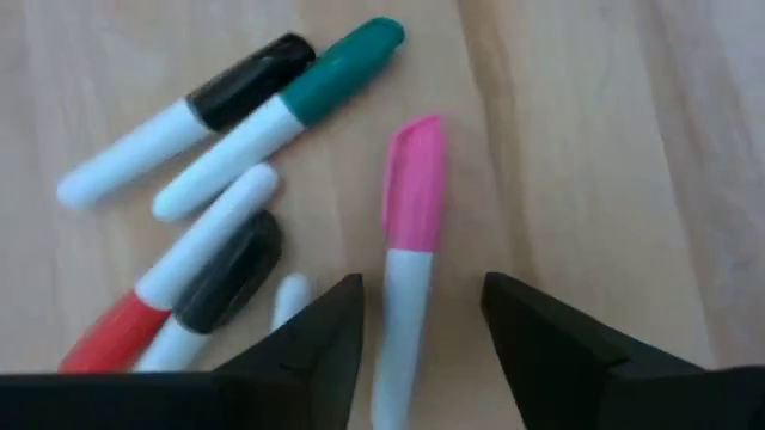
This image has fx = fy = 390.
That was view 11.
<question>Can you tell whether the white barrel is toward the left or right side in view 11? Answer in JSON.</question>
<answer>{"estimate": "left"}</answer>
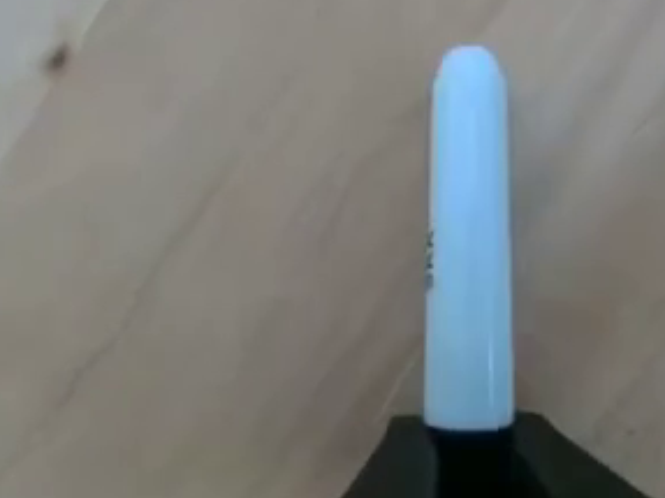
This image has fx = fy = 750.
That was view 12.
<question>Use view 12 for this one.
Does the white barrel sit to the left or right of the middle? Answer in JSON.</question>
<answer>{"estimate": "right"}</answer>
